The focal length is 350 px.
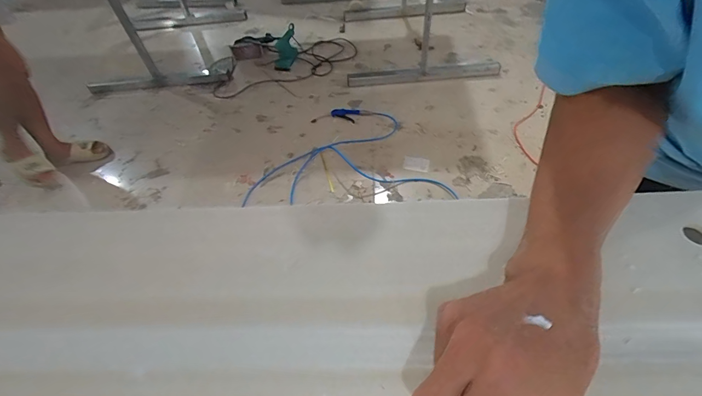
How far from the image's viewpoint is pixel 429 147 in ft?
5.091

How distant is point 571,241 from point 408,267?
12.0 cm

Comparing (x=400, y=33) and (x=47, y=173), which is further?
(x=400, y=33)

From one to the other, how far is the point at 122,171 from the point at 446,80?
1705mm

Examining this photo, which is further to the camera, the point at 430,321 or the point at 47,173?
the point at 47,173

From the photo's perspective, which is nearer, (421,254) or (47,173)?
(421,254)

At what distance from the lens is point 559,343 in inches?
7.36

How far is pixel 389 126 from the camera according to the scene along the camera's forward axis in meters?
1.648

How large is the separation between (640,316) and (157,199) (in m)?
1.674

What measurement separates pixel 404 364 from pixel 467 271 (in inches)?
3.59

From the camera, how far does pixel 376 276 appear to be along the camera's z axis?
0.963 ft

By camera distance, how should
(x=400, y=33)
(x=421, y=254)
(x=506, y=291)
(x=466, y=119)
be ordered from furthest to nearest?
(x=400, y=33) → (x=466, y=119) → (x=421, y=254) → (x=506, y=291)

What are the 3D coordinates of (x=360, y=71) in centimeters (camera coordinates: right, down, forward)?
(5.0, -69.7, 191.8)

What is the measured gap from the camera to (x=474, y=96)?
1733 millimetres

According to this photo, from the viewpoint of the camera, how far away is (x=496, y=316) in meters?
0.201

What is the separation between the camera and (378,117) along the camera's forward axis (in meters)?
1.676

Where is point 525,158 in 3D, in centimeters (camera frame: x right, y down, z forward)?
(69.8, -15.7, 139.5)

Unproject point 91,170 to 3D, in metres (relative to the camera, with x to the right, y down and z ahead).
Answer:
(-1.304, -0.139, 1.752)

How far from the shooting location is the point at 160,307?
286mm

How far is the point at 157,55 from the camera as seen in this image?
2.457 meters

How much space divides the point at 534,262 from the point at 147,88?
242.9cm

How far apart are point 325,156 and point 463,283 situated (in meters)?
1.288

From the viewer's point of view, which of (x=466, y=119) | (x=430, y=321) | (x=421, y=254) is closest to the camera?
(x=430, y=321)
